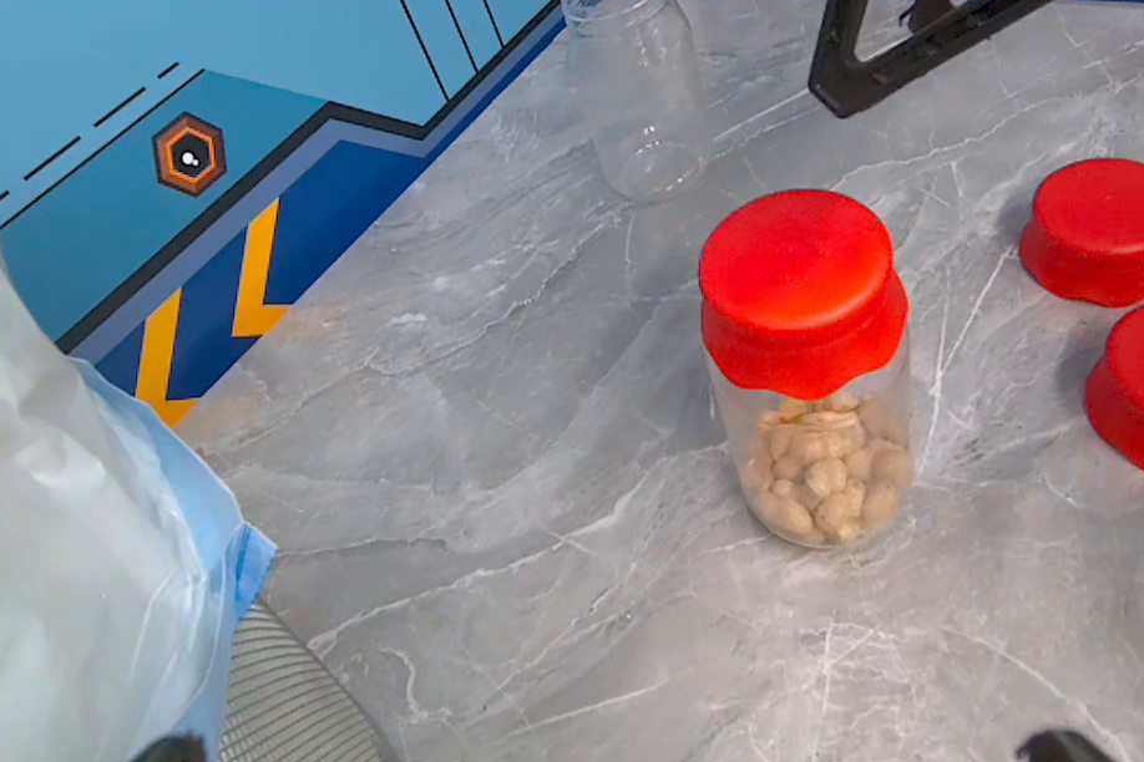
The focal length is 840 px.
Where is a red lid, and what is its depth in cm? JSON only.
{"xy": [801, 315], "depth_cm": 26.4}
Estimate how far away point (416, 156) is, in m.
0.650
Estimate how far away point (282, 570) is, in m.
0.423
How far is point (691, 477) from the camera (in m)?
0.394
